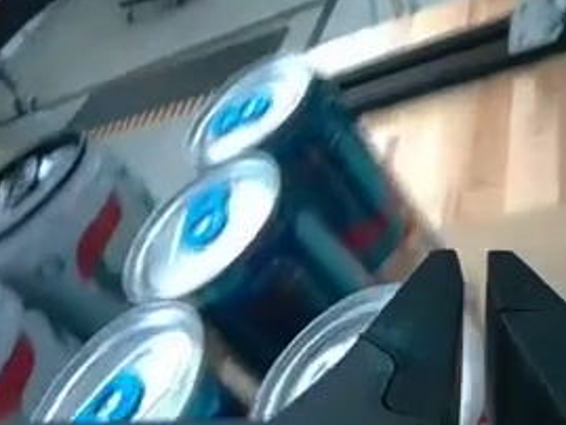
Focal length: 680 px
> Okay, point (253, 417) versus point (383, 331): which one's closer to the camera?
point (383, 331)
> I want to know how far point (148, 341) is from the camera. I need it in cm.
about 17.4 cm
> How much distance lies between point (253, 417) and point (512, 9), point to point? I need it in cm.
about 63.0 cm
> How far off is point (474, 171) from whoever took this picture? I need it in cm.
about 56.6 cm
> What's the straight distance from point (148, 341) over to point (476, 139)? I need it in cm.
about 47.4 cm
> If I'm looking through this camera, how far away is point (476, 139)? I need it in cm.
about 59.1 cm
